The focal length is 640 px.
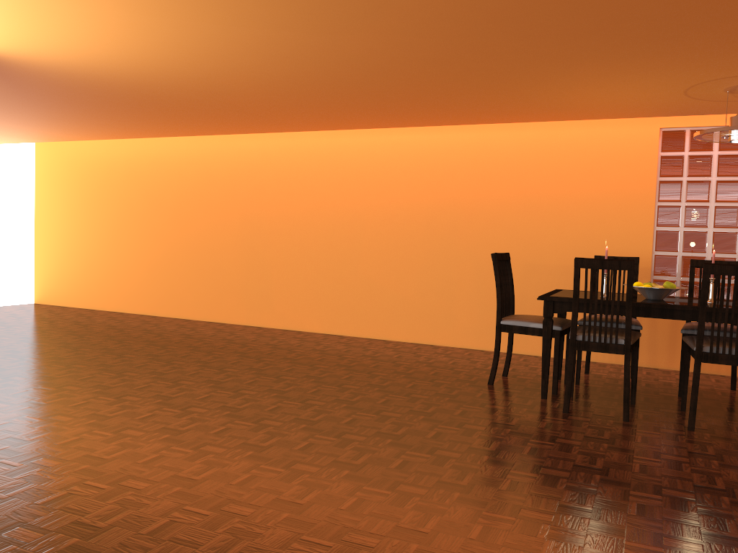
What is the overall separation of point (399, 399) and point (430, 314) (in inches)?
75.6

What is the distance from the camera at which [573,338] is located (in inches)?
129

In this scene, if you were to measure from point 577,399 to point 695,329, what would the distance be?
2.66ft

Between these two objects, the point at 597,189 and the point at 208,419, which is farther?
the point at 597,189

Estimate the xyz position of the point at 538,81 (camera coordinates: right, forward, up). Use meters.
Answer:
(0.89, 3.35, 1.02)

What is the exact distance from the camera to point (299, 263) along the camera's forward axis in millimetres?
5770

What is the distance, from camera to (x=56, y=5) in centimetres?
247

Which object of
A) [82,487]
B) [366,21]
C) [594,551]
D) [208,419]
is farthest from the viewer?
[208,419]

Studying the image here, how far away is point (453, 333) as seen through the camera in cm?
521

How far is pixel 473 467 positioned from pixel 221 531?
1013mm

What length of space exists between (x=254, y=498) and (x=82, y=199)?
18.6 feet

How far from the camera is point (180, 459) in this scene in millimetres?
2408

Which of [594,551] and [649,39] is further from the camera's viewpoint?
[649,39]

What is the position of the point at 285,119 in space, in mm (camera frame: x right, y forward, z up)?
(-621, 4726, 1159)

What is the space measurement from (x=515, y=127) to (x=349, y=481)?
3.49 m

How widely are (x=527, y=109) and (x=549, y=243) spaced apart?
1.21 metres

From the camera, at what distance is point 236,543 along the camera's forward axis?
1767 millimetres

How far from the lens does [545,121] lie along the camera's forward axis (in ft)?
14.5

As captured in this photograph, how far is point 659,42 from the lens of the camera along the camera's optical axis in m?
2.66

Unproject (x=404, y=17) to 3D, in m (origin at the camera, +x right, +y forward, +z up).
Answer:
(0.14, 2.47, 1.00)

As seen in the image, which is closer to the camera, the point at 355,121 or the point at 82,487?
the point at 82,487

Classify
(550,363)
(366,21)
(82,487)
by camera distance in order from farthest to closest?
(550,363)
(366,21)
(82,487)

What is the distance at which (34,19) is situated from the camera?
265 cm
